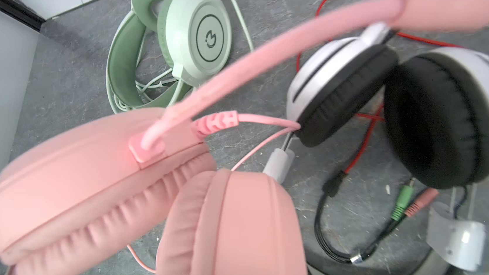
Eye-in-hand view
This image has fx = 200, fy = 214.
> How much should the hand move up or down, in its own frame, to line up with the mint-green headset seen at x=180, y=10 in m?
0.116 up
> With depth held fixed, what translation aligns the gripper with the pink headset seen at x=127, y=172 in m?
0.044 to the left and 0.048 up
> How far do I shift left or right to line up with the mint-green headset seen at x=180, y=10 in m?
0.075 to the left
